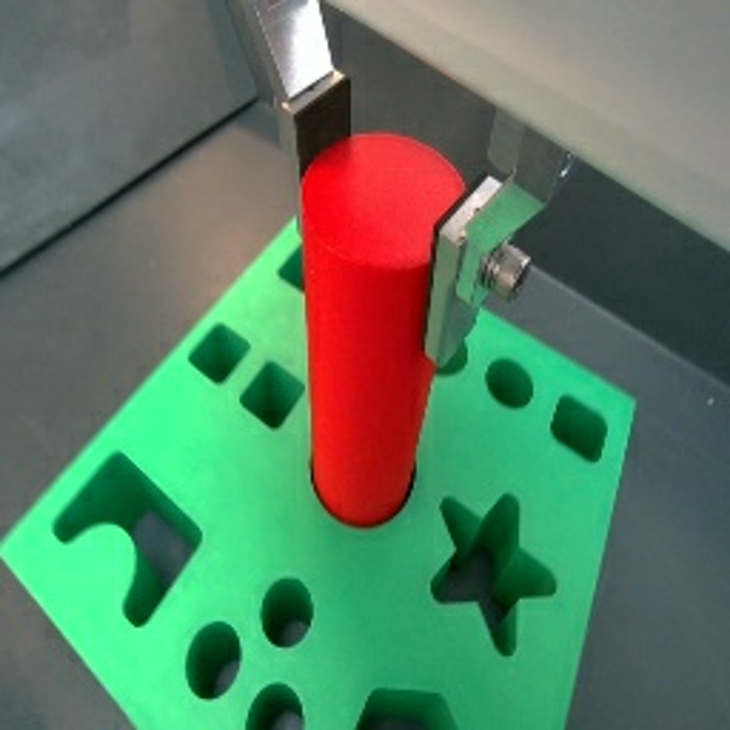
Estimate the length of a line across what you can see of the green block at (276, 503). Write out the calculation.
Actual span ≈ 23.5 cm
Opposite edges: (107, 427), (583, 641)
Span in the image = √((583 - 107)² + (641 - 427)²) = 522 px
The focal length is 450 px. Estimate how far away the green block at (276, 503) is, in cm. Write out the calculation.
Depth = focal length · actual span / span in the image = 450 · 23.5 / 522 = 20.3 cm
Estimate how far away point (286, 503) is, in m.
0.210
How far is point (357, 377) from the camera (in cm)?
14.6
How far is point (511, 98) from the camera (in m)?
0.076
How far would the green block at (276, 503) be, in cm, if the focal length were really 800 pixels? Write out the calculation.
Depth = focal length · actual span / span in the image = 800 · 23.5 / 522 = 36.0 cm
